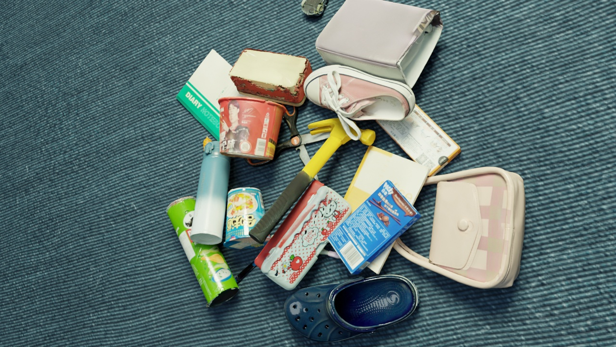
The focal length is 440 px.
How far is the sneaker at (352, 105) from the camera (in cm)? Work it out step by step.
Edges: (304, 81), (410, 113)
Physical span across the view: about 20.6 cm
Span in pixels = sqrt((410 - 304)^2 + (113 - 81)^2) = 111 px
Distance = focal length * physical span / span in pixels = 440 * 20.6 / 111 = 81.7 cm
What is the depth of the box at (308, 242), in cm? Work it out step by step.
Edges: (335, 191), (270, 279)
Physical span across the view: about 20.8 cm
Span in pixels = sqrt((335 - 270)^2 + (279 - 191)^2) = 109 px
Distance = focal length * physical span / span in pixels = 440 * 20.8 / 109 = 84.0 cm
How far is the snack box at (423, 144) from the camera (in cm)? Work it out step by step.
Edges: (379, 120), (434, 175)
Physical span across the view: about 14.5 cm
Span in pixels = sqrt((434 - 379)^2 + (175 - 120)^2) = 78 px
Distance = focal length * physical span / span in pixels = 440 * 14.5 / 78 = 81.8 cm
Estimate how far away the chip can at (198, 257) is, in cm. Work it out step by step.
Edges: (181, 197), (226, 301)
Physical span across the view: about 23.8 cm
Span in pixels = sqrt((226 - 181)^2 + (301 - 197)^2) = 113 px
Distance = focal length * physical span / span in pixels = 440 * 23.8 / 113 = 92.7 cm
